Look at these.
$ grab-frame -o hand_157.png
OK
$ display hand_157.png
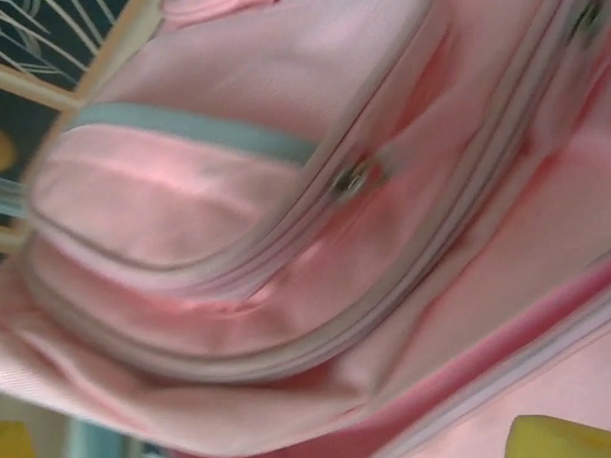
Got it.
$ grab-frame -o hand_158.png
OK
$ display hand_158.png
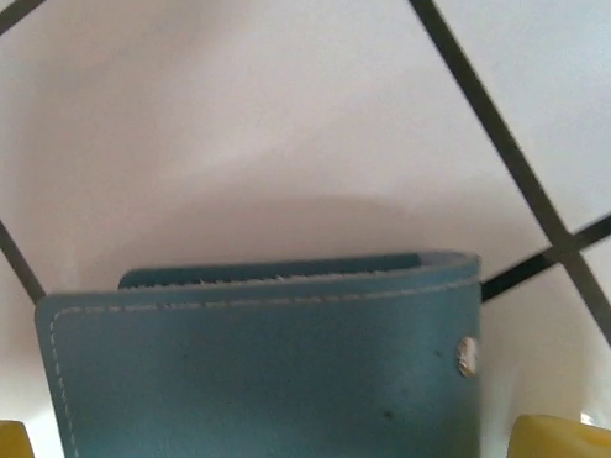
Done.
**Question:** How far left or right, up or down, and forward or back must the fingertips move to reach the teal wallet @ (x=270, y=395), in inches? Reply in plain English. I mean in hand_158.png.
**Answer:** To bring the fingertips to the teal wallet @ (x=270, y=395), the gripper must move 0.0in to the right, 0.6in up and 0.1in back.

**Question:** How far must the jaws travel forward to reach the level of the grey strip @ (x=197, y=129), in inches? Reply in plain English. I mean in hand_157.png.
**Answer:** Projected onto the approach axis, the distance from the fingertips to the grey strip @ (x=197, y=129) comes to 4.2in.

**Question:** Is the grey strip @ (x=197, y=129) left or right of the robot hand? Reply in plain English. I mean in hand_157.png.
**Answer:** Compared with the jaws, the grey strip @ (x=197, y=129) is off to the left.

